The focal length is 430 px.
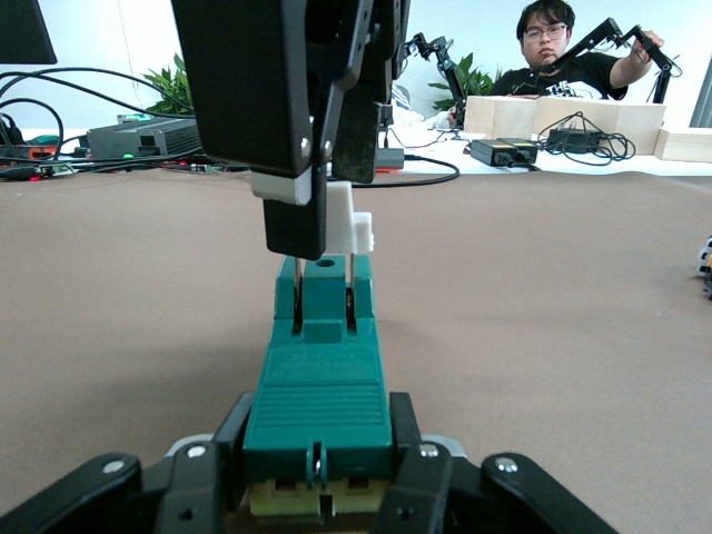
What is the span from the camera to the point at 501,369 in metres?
0.200

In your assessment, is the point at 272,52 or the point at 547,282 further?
the point at 547,282

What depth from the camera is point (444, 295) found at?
26.9 cm

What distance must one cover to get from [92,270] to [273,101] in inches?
10.04

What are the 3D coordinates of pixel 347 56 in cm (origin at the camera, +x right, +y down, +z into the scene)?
(-0.4, -6.5, 13.0)

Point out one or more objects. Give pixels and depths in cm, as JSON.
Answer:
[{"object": "switch", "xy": [317, 389], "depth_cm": 14.0}, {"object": "white slider", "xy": [347, 223], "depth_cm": 17.1}]

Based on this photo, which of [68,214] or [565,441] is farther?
[68,214]

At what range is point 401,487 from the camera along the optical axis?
0.095m

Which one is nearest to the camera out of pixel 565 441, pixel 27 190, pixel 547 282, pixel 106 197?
pixel 565 441

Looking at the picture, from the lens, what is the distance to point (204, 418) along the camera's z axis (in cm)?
17.1

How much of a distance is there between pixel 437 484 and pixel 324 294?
9.3 cm

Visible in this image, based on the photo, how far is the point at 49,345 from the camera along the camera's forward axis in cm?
21.8

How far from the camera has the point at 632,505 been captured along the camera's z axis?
13.6 cm

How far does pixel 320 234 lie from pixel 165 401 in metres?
0.100

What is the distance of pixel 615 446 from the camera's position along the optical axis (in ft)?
0.518

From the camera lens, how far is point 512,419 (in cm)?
17.1

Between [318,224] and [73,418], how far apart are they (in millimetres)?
127

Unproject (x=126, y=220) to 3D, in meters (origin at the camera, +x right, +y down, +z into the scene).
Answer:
(-0.222, -0.049, 0.409)
